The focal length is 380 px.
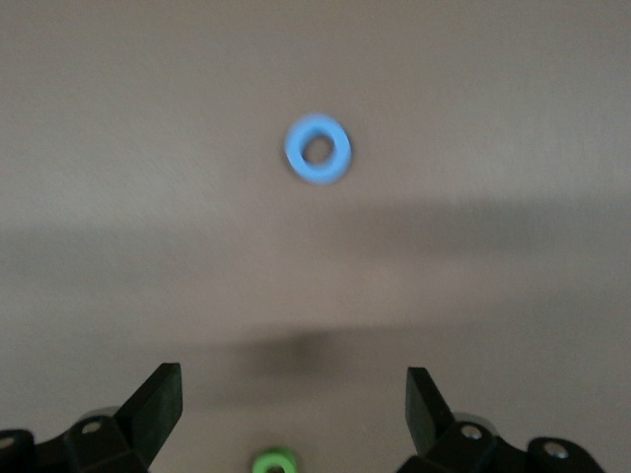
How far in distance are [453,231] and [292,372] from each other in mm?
122

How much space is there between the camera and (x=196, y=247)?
215 millimetres

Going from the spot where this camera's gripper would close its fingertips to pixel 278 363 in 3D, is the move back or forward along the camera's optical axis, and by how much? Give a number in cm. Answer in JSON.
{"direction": "forward", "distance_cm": 5.6}

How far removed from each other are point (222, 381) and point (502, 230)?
182 mm

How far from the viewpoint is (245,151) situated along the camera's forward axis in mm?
212

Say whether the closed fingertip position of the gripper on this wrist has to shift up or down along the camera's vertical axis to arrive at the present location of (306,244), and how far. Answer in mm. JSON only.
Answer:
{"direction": "up", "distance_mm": 60}

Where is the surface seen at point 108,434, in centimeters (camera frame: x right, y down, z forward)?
(-5.6, 5.2, 10.1)

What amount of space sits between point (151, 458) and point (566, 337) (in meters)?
0.220

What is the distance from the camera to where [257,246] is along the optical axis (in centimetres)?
21.5

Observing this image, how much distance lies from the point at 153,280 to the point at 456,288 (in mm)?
173

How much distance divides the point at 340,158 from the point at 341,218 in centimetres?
3.3

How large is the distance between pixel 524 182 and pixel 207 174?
0.177 m

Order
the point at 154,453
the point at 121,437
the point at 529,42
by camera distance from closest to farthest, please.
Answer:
the point at 121,437, the point at 154,453, the point at 529,42

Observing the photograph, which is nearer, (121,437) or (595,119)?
(121,437)

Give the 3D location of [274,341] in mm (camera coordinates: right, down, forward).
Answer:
(-25, 58, 219)

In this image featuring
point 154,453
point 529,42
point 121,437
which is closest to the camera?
point 121,437

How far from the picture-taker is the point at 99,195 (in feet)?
0.700

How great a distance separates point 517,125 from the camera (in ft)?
0.687

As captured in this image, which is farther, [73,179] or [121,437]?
[73,179]

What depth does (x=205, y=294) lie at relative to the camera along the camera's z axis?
0.217 meters

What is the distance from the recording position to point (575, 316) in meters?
0.218

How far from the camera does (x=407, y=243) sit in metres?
0.215

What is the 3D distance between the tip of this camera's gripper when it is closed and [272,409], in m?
0.070

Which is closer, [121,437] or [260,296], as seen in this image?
[121,437]

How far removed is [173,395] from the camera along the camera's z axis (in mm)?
142

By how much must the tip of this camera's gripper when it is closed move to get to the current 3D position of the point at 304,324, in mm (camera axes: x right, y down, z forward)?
(2, -14, 54)

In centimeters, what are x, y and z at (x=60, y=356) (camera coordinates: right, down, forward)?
(-15.0, 6.7, 22.0)
